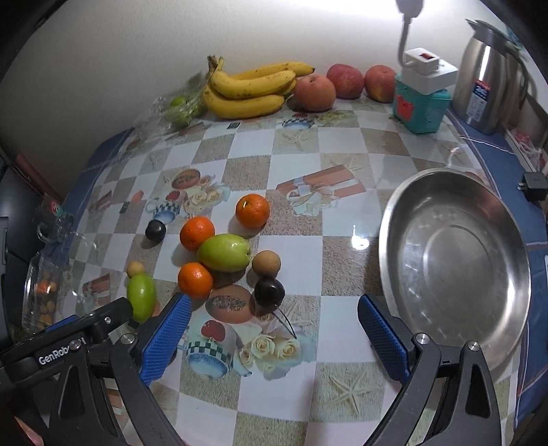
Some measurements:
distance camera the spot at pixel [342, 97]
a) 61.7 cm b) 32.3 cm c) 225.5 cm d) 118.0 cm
b) 32.3 cm
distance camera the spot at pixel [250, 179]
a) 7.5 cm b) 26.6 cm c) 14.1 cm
b) 26.6 cm
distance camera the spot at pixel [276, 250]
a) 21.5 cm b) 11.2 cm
a) 21.5 cm
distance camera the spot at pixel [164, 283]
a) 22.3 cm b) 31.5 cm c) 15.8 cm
a) 22.3 cm
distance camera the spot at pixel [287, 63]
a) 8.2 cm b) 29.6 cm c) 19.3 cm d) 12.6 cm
b) 29.6 cm
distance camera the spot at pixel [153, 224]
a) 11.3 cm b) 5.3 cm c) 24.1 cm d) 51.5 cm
c) 24.1 cm
